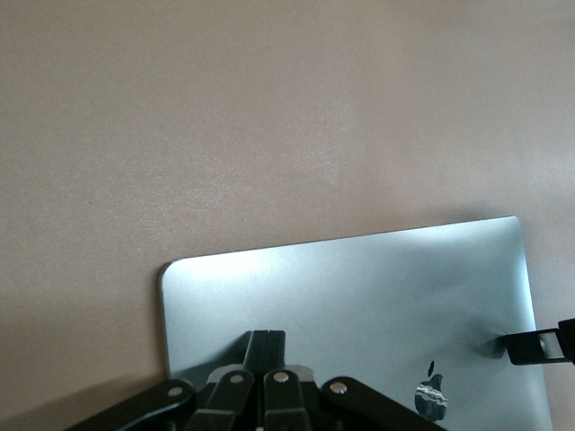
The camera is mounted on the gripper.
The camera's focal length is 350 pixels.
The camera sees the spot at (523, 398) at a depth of 28 cm.
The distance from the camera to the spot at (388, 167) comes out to 23 cm.
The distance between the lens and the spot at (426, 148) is 26 cm.
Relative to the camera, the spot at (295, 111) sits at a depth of 20 cm.
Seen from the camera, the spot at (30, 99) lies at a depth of 13 cm.
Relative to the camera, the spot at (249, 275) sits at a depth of 17 cm.
